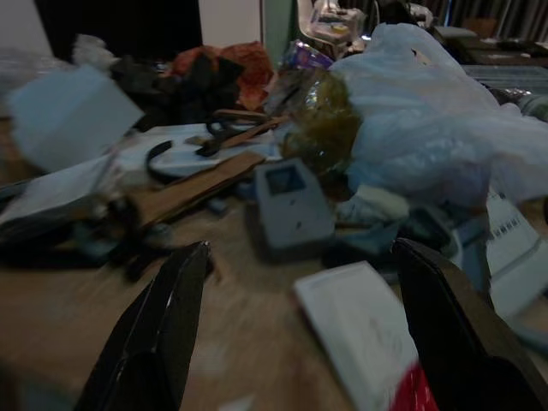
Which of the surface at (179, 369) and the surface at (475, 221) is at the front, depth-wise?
surface at (179, 369)
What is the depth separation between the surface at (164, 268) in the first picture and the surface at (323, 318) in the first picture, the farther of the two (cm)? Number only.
8.6
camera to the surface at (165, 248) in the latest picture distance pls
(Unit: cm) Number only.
22.9
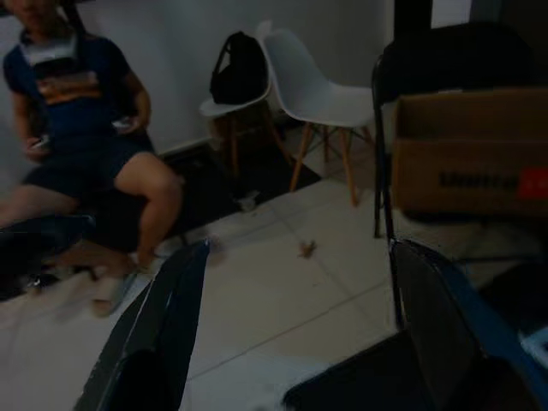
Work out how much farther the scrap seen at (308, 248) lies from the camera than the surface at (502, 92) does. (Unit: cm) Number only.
46.1
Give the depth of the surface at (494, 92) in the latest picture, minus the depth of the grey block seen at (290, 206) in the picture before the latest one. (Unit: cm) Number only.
58.7
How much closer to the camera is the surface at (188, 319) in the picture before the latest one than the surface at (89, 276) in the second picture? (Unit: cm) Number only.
126.6
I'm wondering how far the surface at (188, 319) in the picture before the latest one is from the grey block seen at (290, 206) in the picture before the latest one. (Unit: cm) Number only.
16.5
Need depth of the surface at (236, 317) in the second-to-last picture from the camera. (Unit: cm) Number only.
18.6
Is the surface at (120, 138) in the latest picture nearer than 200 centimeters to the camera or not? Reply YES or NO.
YES
